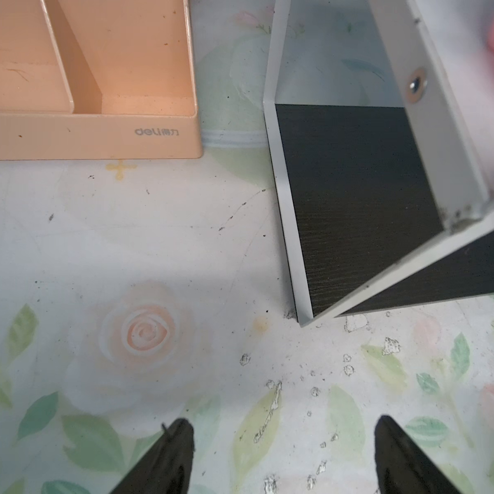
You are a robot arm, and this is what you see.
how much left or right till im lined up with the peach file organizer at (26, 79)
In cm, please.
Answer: 18.6 centimeters left
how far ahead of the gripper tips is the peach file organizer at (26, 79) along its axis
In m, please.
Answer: 0.175 meters
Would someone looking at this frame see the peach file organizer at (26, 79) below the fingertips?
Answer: no
